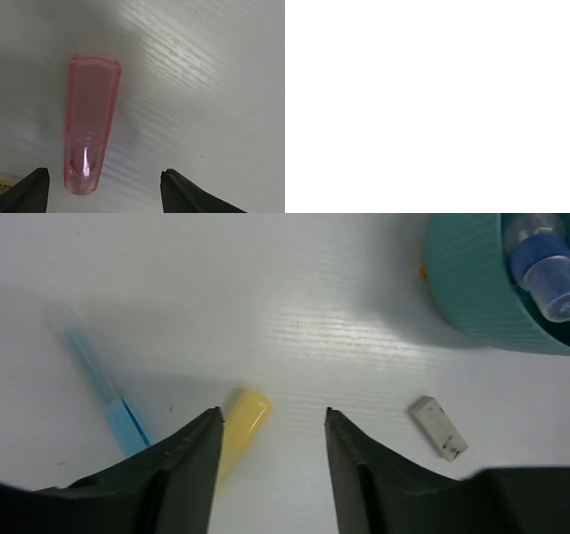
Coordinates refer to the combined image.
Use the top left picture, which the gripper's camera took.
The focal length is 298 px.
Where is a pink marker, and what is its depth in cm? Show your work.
Location: (90, 119)
Edges: (65, 123), (110, 127)
Size in pixels = √((110 - 65)² + (127 - 123)²) = 45 px
Actual size ≈ 2.5 cm
Depth = focal length · actual size / size in pixels = 298 · 2.5 / 45 = 16.6 cm
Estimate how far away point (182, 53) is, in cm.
15.9
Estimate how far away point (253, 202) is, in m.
0.202
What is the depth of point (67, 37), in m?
0.152
